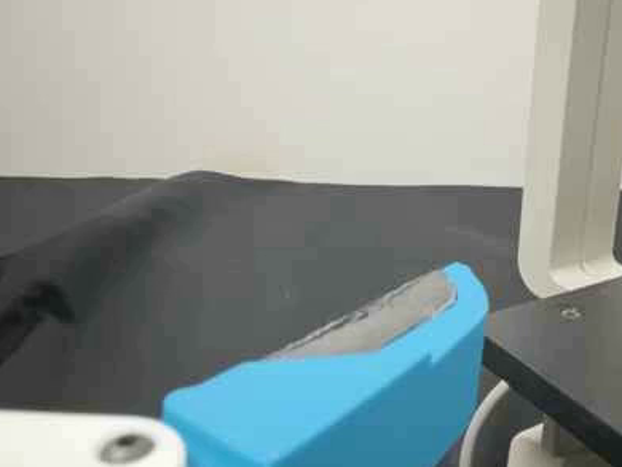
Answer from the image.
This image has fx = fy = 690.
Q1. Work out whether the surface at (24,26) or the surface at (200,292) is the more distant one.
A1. surface at (24,26)

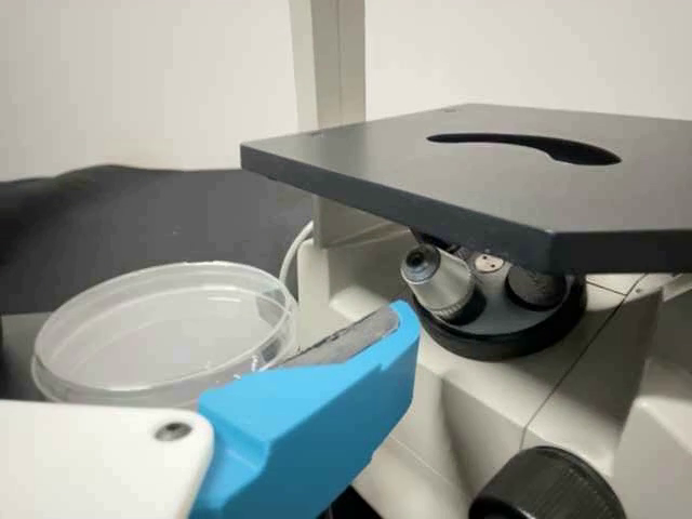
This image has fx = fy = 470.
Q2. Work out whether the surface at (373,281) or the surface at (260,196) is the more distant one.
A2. surface at (260,196)

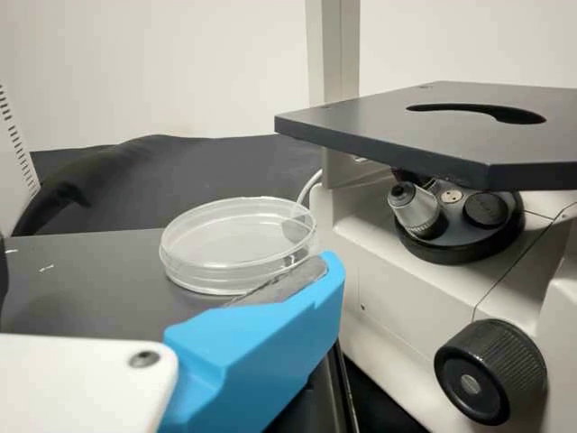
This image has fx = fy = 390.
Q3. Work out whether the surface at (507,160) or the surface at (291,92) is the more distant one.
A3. surface at (291,92)

